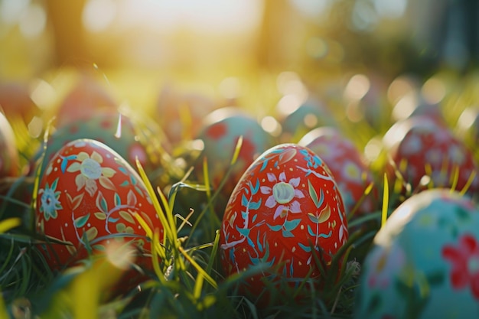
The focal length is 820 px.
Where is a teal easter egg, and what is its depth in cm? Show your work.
Location: (107, 135)
Endpoints: (50, 135), (154, 143)
Span in the image = √((154 − 50)² + (143 − 135)²) = 104 px
Real span ≈ 4.8 cm
Depth = focal length × real span ÷ span in the image = 820 × 4.8 ÷ 104 = 37.8 cm
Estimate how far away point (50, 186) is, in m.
0.299
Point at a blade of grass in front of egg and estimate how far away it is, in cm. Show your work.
Location: (385, 201)
Endpoints: (382, 226), (386, 174)
Span in the image = √((386 − 382)² + (226 − 174)²) = 52 px
Real span ≈ 1.9 cm
Depth = focal length × real span ÷ span in the image = 820 × 1.9 ÷ 52 = 30.0 cm
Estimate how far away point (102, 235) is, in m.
0.295
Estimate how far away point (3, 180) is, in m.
0.363
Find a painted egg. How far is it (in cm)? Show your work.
Location: (282, 217)
Endpoints: (246, 292), (314, 154)
Span in the image = √((314 − 246)² + (292 − 154)²) = 154 px
Real span ≈ 5.4 cm
Depth = focal length × real span ÷ span in the image = 820 × 5.4 ÷ 154 = 28.8 cm
